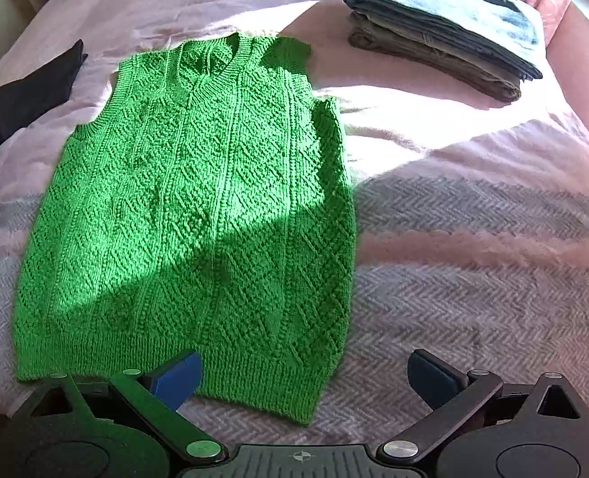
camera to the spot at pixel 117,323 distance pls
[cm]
Around 29.7cm.
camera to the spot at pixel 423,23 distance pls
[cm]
Around 39.9cm.
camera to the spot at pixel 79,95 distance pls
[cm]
Around 49.5cm.
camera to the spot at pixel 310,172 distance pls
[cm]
Around 38.7cm.
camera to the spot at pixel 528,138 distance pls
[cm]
Around 38.0cm.
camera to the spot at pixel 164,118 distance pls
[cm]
Around 43.5cm.
